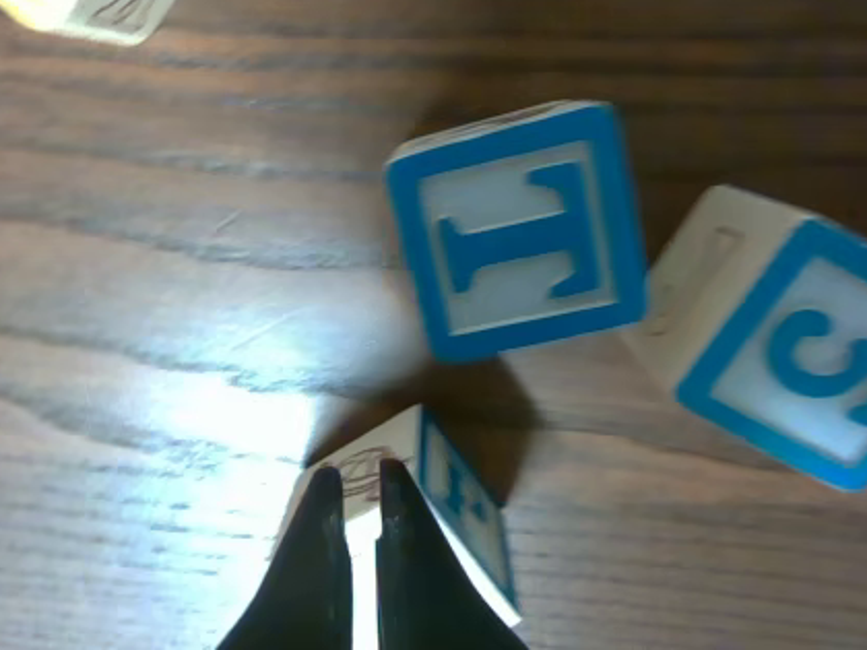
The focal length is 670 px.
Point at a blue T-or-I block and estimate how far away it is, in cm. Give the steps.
Location: (510, 186)
Opposite edges: (407, 258), (634, 203)
Apparent span = √((634 - 407)² + (258 - 203)²) = 234 px
Real span ≈ 3.0 cm
Depth = focal length × real span / apparent span = 670 × 3.0 / 234 = 8.6 cm
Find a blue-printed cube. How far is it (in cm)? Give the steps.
Location: (810, 343)
Opposite edges: (748, 440), (860, 240)
Apparent span = √((860 - 748)² + (440 - 240)²) = 229 px
Real span ≈ 3.0 cm
Depth = focal length × real span / apparent span = 670 × 3.0 / 229 = 8.8 cm
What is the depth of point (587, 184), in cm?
8.6
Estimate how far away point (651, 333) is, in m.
0.106
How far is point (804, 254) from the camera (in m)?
0.085
